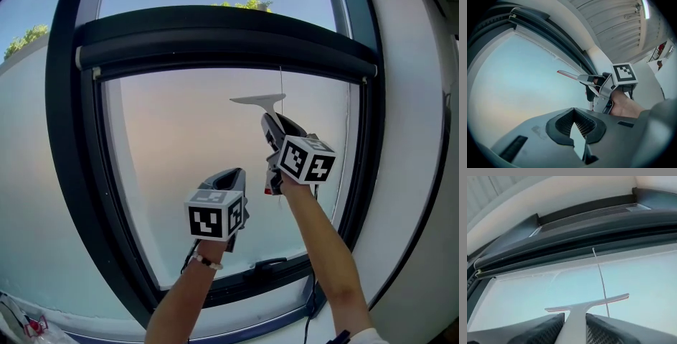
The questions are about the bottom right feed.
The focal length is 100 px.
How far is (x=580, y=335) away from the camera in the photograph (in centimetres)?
9.0

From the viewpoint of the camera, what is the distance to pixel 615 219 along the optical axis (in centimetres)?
17.9

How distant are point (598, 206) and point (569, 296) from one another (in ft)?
2.631

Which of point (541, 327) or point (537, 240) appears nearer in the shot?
point (541, 327)

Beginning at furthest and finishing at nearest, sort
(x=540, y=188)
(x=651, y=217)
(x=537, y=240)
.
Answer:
(x=540, y=188) → (x=537, y=240) → (x=651, y=217)

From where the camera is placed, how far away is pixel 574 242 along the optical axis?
8.05 inches

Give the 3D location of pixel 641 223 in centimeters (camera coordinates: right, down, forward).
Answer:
(13.2, -7.1, 16.1)

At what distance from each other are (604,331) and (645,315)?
0.118 metres

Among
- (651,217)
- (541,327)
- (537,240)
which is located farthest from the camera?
(537,240)

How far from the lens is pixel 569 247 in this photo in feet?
0.682

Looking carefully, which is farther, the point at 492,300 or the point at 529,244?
the point at 492,300

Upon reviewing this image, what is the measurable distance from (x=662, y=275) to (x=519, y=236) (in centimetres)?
74.8

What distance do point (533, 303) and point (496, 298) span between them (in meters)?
0.173

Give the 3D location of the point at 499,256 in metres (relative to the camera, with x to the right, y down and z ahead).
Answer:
(-0.211, -0.013, 0.256)

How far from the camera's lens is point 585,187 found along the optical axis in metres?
0.713

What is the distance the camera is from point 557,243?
20.8cm

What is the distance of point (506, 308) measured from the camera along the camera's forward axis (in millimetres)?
236

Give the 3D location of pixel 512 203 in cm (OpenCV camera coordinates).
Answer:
(-58.2, -56.2, 83.5)

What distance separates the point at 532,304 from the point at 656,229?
1.060 ft

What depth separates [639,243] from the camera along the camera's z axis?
161mm

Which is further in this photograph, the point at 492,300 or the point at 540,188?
the point at 540,188

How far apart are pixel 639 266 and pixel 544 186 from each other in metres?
0.917

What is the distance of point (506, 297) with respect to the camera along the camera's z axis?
0.883 ft
